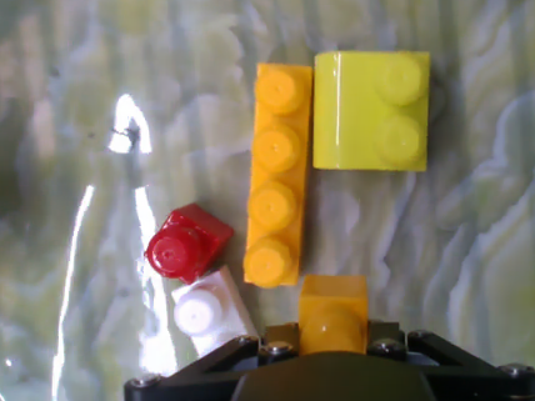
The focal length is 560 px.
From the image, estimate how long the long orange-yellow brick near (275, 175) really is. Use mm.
Roughly 119 millimeters.

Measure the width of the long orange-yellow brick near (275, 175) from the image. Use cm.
Roughly 3.1 centimeters.

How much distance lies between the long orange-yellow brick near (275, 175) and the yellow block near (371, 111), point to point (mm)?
Roughly 64 millimeters.

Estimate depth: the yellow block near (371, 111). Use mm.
Roughly 297 millimeters.

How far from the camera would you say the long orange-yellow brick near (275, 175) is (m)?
Roughly 0.312 meters.

